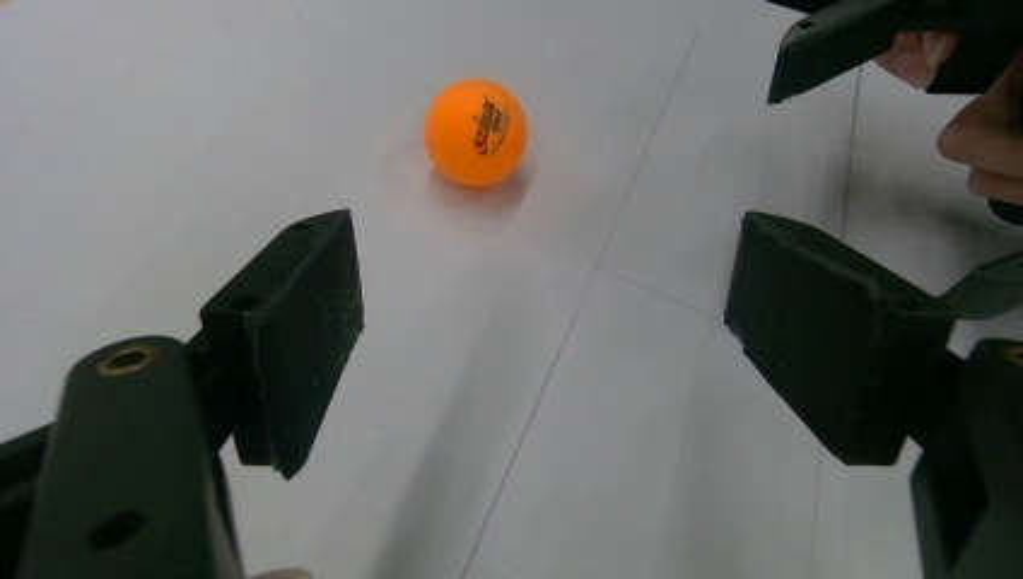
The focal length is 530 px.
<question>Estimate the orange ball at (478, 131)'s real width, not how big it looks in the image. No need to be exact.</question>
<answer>38 mm.</answer>
